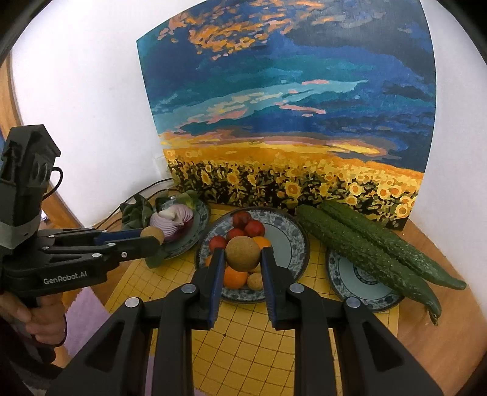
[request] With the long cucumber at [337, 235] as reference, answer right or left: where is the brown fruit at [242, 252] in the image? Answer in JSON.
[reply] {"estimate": "left"}
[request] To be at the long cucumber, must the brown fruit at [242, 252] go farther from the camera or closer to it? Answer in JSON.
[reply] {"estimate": "farther"}
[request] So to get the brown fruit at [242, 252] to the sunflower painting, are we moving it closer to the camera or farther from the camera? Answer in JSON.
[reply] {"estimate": "farther"}
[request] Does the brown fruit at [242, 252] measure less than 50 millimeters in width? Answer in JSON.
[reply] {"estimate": true}
